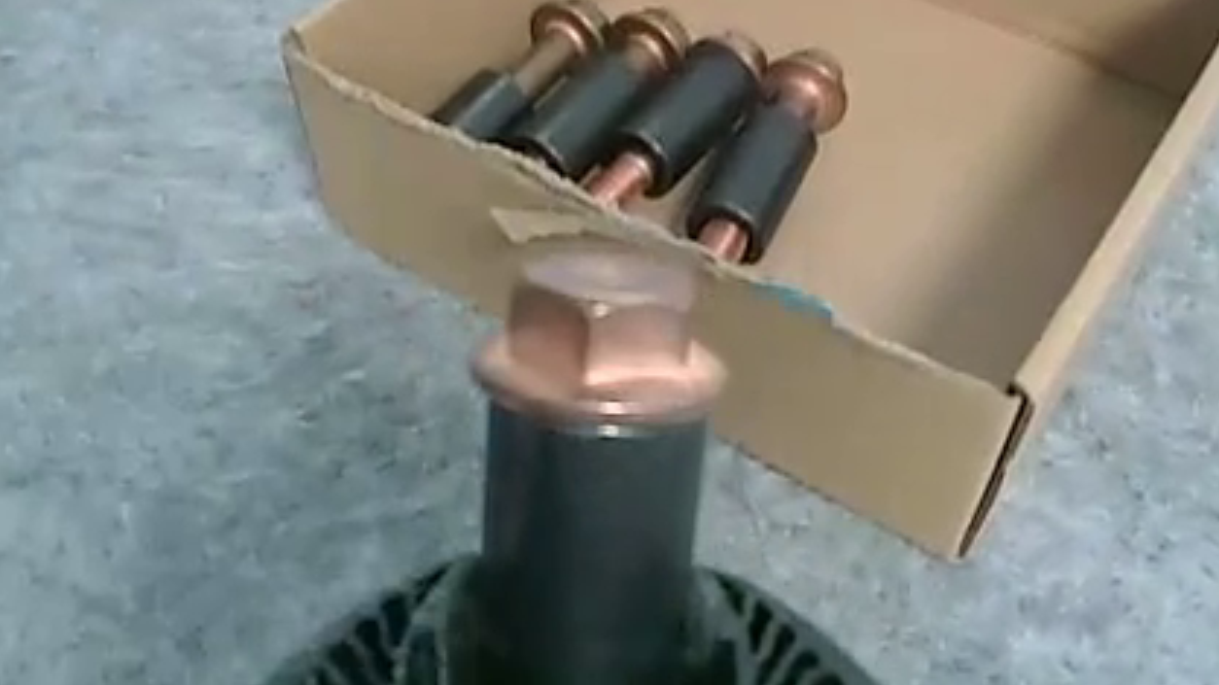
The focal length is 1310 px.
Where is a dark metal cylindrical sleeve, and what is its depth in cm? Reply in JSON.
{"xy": [759, 167], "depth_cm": 27.9}
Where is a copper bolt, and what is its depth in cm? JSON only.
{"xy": [567, 27], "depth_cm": 30.7}
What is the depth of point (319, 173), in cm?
27.3
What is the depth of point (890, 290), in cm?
27.9
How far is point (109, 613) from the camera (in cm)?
22.5
